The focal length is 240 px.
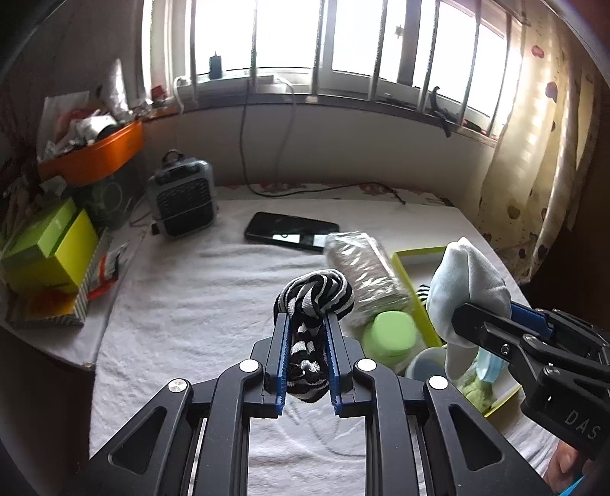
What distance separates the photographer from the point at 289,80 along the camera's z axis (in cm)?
43.9

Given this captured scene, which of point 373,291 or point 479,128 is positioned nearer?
point 373,291

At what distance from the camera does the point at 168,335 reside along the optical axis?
0.260m

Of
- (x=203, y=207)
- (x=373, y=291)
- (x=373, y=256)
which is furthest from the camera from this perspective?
(x=203, y=207)

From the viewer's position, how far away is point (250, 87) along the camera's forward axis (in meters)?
0.412

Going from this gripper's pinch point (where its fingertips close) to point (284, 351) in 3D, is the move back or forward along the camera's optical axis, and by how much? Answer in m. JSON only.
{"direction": "back", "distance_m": 0.042}

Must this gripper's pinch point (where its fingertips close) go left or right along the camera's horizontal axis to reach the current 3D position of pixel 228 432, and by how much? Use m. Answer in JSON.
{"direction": "left", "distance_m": 0.020}

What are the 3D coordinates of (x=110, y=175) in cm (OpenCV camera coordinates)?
(-42.3, -18.3, 35.9)

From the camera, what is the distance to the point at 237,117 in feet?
1.476

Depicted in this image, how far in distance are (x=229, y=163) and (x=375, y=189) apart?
37.0 centimetres

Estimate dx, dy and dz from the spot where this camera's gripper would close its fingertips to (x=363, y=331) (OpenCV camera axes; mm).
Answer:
(73, 54, 143)

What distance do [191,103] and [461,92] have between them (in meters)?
0.754

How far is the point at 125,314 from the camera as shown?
26.9 centimetres

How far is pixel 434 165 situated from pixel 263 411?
0.694 metres

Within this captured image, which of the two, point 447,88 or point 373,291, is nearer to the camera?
point 373,291

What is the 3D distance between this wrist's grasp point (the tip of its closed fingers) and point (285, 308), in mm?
20

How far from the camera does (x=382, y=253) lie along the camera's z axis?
30.2 cm

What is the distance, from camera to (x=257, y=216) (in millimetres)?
430

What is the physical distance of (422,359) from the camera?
202 millimetres

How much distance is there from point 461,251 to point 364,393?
0.287ft

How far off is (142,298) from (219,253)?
14.7 cm

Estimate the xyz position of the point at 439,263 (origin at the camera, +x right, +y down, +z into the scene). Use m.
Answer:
(0.245, 0.008, 0.376)

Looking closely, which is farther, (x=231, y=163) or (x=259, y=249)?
(x=231, y=163)

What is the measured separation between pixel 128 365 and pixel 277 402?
0.926 ft

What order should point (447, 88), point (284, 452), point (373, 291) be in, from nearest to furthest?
point (284, 452) → point (373, 291) → point (447, 88)

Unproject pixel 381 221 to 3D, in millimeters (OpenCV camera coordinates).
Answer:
(159, -79, 465)

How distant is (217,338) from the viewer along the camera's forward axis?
10.56 inches
